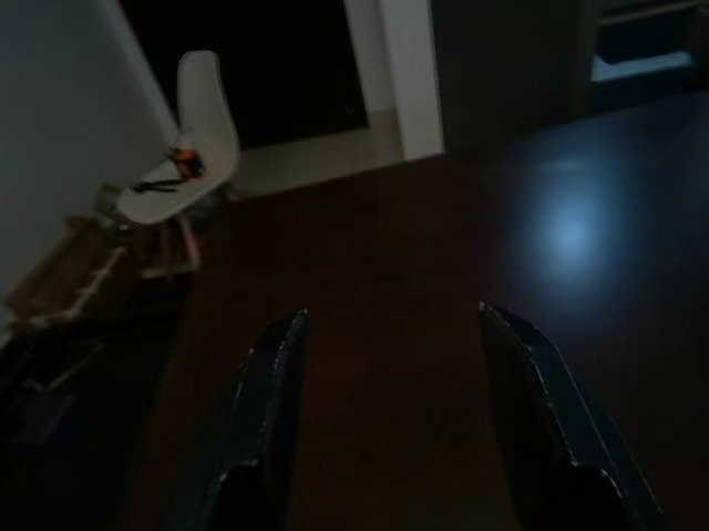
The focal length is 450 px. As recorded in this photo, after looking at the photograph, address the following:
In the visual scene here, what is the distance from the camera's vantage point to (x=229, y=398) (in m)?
0.077

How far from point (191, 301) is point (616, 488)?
16.12 inches

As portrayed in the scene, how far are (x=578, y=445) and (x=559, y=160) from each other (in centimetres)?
48.2

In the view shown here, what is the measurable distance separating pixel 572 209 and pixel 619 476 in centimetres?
40.3

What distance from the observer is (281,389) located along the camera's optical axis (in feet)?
0.260

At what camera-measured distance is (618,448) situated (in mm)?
68

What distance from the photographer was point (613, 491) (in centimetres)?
6.2

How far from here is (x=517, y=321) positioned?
0.096 m

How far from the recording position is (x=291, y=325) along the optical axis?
3.84 inches

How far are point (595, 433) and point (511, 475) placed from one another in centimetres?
2.3

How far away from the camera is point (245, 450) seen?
0.218ft

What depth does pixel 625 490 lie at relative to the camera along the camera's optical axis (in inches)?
2.42

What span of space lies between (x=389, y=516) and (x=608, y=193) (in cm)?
35.6

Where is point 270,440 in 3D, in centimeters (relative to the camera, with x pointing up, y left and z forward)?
(-2.7, 1.4, 7.0)

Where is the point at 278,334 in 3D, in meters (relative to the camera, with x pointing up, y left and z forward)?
(-0.015, 0.017, 0.094)

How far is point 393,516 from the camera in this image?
9.51 inches

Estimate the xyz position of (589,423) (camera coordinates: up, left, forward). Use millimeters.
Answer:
(-25, -36, 71)
